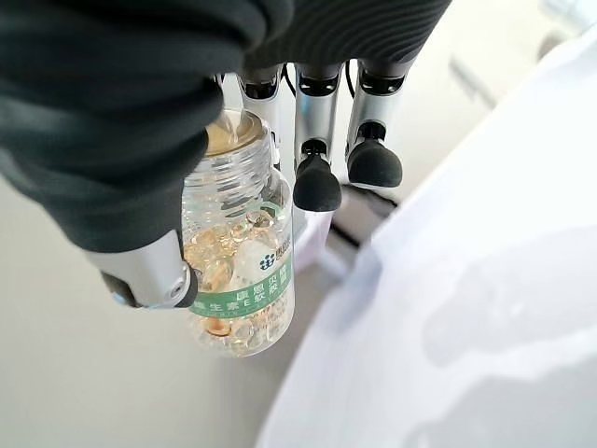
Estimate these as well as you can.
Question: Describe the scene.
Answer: A robotic hand with black and silver fingers is around a clear bottle with a green and white label, holding amber, see-through capsules. A large white surface with faint grey shadows fills the right side. The rest of the background is pale and blurry.

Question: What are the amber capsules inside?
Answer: A clear bottle.

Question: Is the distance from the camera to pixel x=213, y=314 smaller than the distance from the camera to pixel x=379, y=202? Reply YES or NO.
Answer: YES.

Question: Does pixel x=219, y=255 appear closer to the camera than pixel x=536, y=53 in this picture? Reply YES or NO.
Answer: YES.

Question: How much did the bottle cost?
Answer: Can't tell from the photo.

